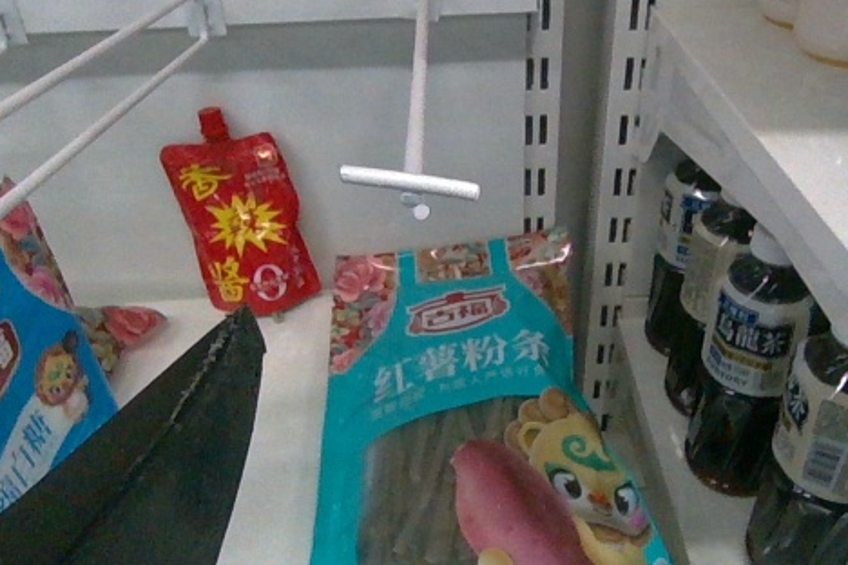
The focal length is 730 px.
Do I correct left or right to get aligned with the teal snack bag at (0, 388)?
left

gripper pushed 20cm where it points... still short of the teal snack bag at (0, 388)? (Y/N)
N

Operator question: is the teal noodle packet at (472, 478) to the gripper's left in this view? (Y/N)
Y

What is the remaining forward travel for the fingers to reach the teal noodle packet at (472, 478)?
roughly 19.6cm

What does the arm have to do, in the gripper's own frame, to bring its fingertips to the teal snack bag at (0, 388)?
left by 23.3cm / down by 18.1cm / forward by 16.4cm

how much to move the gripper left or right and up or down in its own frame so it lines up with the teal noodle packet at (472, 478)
left by 1.8cm / down by 28.9cm

